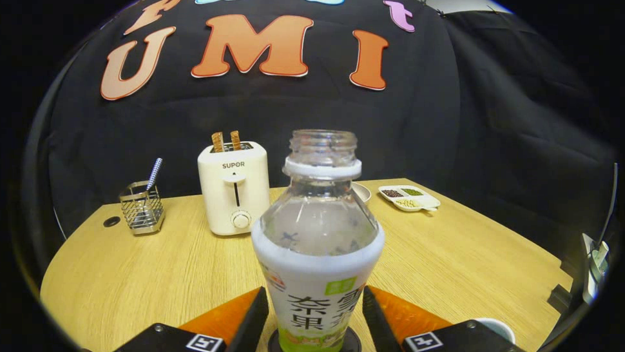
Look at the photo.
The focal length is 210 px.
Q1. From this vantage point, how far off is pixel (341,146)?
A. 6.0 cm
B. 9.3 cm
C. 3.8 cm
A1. B

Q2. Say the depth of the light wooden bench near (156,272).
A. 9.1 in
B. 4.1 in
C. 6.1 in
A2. A

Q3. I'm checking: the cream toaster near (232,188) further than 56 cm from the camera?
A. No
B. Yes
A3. A

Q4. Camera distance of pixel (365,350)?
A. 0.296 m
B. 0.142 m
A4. B

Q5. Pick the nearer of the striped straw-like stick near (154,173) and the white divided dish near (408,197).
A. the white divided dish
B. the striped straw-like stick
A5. B

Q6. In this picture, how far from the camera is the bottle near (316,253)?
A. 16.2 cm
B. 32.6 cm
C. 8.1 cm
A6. C

